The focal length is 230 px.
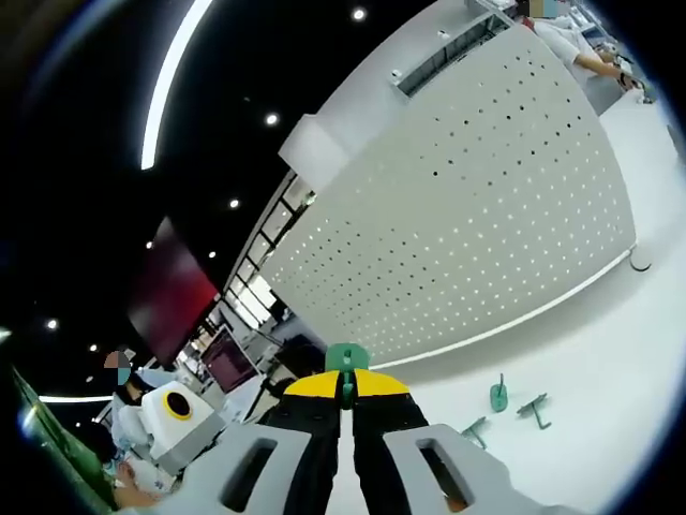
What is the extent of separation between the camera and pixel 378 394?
0.083 meters

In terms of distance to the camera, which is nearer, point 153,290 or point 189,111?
point 153,290

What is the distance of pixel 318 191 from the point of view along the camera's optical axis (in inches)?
110.18

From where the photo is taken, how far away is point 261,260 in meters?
5.222

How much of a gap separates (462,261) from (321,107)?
120.61 inches

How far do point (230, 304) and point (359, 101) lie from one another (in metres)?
6.452

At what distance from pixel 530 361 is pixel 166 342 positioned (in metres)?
1.149

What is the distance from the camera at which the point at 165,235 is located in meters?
0.580

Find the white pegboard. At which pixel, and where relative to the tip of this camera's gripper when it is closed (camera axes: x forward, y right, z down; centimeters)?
(472, 230), offset (14.3, 15.8, -10.3)

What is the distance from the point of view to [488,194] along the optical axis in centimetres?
23.7

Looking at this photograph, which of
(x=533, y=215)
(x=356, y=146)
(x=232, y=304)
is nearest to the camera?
(x=533, y=215)

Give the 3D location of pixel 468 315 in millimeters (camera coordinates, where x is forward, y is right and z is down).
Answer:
(337, 207, 85)

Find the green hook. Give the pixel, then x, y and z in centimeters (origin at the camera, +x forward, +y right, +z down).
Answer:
[345,358], at (12.1, 0.0, 5.3)

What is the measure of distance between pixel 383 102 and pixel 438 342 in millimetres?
2701

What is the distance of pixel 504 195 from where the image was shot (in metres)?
0.227

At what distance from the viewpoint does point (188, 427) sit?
0.108 metres

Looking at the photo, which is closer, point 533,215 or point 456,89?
point 456,89

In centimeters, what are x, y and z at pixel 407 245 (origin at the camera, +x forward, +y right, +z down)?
(32.7, 9.1, -3.0)

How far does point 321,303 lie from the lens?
0.484 metres
